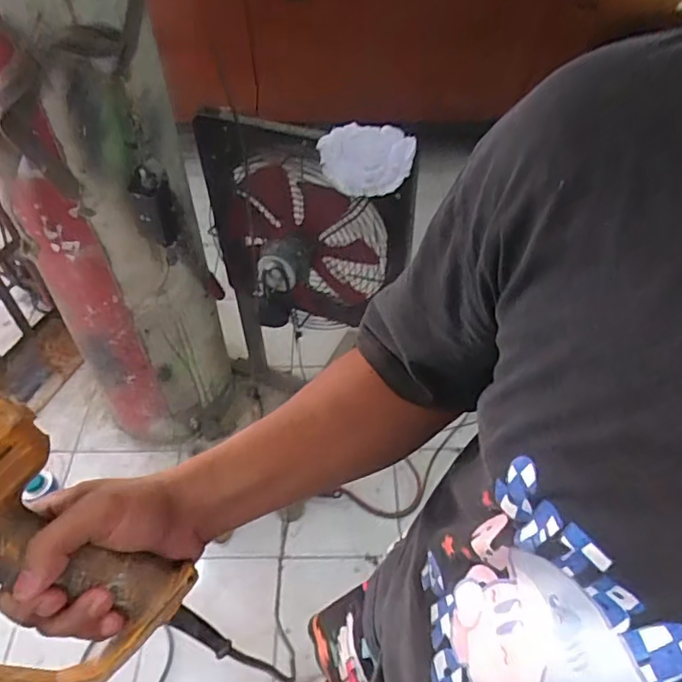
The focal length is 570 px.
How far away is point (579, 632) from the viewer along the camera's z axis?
0.864 ft

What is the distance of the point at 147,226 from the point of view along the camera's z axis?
109.5 cm

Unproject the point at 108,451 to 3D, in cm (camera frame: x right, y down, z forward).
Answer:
(-70.0, 33.2, 171.2)

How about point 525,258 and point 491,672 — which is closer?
point 525,258

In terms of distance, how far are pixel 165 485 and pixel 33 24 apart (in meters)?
0.771

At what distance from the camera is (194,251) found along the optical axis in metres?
1.273

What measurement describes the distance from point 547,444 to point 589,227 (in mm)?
98

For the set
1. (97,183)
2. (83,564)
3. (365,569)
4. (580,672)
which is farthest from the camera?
(365,569)

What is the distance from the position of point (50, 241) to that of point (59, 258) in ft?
0.122

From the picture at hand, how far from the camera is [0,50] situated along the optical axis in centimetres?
81.7

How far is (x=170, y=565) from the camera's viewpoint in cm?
36.1

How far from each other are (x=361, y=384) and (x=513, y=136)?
0.215 meters

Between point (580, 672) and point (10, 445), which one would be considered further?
point (10, 445)

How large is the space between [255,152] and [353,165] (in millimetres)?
215

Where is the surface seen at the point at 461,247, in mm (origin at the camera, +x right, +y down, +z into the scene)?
(68, -52, 318)

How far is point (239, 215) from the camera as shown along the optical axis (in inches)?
58.47

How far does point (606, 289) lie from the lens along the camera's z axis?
233 millimetres

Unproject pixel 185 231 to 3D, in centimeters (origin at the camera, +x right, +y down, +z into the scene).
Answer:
(-32.4, -22.8, 118.4)

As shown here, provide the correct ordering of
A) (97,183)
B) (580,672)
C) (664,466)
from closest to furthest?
(664,466) → (580,672) → (97,183)

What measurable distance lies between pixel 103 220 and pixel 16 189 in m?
0.151

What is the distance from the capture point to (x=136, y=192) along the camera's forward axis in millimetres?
1063

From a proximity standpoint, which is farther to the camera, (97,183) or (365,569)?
(365,569)

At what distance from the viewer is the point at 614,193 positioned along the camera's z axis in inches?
9.10
